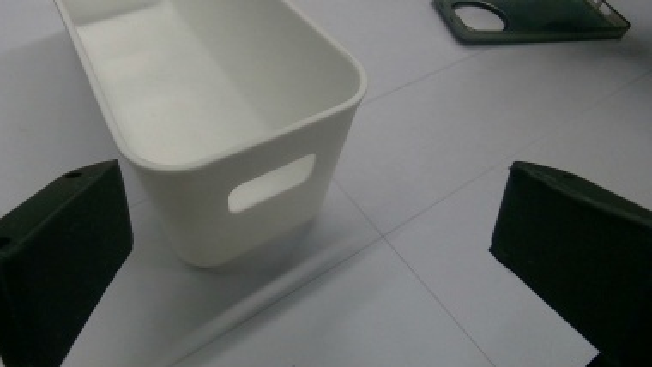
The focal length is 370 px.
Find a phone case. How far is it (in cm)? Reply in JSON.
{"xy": [525, 16], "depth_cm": 35.0}
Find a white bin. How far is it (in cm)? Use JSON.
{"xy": [217, 112], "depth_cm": 26.0}
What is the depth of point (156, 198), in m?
0.14
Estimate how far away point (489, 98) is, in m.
0.29
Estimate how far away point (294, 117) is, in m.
0.21
